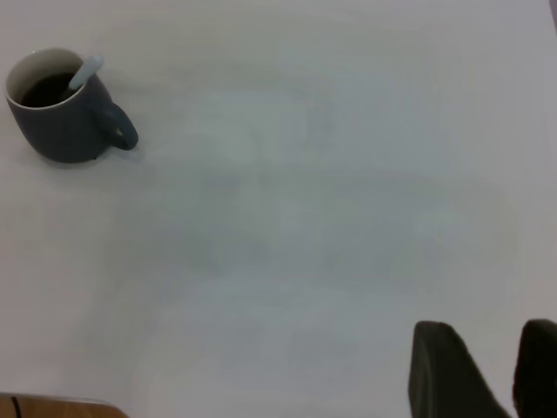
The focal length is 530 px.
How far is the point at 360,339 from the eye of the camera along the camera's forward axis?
48.0cm

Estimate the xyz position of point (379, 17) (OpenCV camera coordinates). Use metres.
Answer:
(0.136, -0.254, 0.691)

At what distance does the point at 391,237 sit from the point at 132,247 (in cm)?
25.8

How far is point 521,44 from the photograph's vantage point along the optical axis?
0.665 metres

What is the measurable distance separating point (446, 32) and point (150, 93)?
0.377m

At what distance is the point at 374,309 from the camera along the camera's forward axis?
19.44 inches

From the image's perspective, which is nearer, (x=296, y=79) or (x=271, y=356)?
(x=271, y=356)

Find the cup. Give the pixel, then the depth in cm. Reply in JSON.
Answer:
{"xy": [62, 130], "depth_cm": 52.4}

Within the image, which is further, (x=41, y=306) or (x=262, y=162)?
(x=262, y=162)

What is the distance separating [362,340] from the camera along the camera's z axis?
47.9cm

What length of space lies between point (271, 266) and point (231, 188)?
0.101m

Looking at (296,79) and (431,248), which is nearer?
(431,248)

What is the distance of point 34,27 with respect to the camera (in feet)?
2.238

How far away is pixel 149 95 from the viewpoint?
62.5 cm

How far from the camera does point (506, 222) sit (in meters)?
0.540

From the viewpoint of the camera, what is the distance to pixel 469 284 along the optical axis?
50.6cm

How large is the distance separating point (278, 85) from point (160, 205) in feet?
0.681

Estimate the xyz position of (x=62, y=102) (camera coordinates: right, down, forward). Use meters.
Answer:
(-0.198, -0.104, 0.499)
